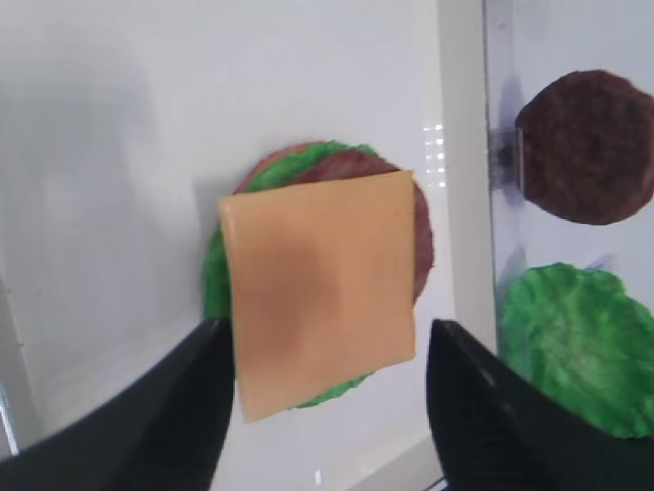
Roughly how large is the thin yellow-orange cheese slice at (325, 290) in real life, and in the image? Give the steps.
Actual size ≈ 8.3 cm
Edges: (314, 183), (336, 384)
Apparent size = √((336 - 314)² + (384 - 183)²) = 202 px
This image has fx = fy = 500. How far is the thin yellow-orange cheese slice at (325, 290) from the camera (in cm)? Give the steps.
Depth = focal length × actual size / apparent size = 500 × 8.3 / 202 = 20.5 cm
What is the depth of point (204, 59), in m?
0.208
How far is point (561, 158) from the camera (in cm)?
29.5
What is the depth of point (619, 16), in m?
0.389
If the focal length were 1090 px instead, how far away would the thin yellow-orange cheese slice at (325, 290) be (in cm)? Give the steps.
Depth = focal length × actual size / apparent size = 1090 × 8.3 / 202 = 44.8 cm
